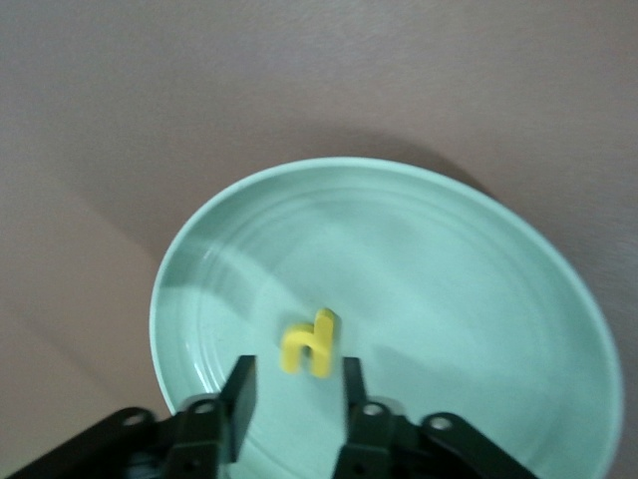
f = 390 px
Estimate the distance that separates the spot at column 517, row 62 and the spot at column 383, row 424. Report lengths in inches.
5.1 inches
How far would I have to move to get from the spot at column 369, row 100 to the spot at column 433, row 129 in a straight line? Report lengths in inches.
1.1 inches
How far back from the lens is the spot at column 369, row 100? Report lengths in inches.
6.0 inches
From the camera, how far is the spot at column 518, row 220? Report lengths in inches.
5.1 inches
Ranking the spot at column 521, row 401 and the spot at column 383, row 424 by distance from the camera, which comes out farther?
The spot at column 521, row 401
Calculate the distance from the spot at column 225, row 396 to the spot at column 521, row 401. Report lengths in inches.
4.9 inches
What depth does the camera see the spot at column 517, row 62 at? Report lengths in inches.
5.3 inches
